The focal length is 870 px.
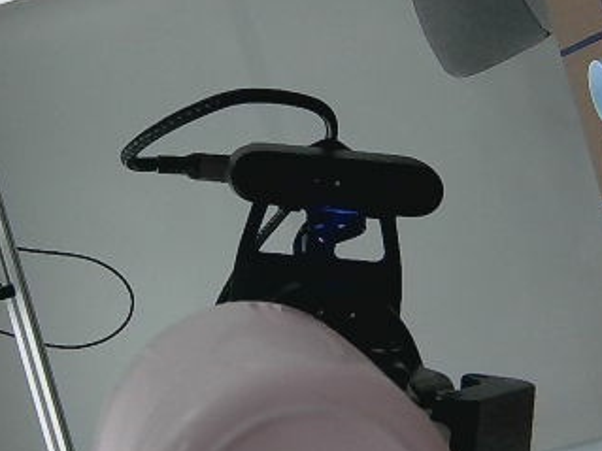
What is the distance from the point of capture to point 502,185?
7.729ft

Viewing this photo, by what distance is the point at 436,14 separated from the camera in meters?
2.097

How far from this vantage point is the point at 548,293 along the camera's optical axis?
7.801 feet

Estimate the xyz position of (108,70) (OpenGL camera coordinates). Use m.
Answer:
(-0.533, 0.428, -2.375)

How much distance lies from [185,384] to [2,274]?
1181mm

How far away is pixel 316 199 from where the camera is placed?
1.156ft

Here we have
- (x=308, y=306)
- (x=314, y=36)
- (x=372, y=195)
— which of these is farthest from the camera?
(x=314, y=36)

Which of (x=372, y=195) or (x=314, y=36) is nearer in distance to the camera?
(x=372, y=195)

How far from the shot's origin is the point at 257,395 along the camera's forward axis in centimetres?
17.1

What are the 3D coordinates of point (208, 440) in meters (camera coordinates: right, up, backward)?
(-0.018, -0.040, -0.168)

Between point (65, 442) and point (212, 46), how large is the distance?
1.331 m

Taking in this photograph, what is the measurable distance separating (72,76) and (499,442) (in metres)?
2.266

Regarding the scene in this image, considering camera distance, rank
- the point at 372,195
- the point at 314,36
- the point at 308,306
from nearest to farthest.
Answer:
the point at 308,306 < the point at 372,195 < the point at 314,36

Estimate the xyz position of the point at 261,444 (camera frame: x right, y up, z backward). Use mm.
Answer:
(-8, -41, -168)

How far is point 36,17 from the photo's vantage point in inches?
93.32

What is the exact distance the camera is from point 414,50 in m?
2.331

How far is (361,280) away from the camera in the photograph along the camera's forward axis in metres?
0.334

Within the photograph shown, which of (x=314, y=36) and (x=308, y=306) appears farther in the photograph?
(x=314, y=36)

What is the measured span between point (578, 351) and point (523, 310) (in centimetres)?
18.1

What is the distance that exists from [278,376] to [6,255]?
1.201 meters

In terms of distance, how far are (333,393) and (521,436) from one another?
0.144 meters

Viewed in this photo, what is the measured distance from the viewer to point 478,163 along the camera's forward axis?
235.3 cm
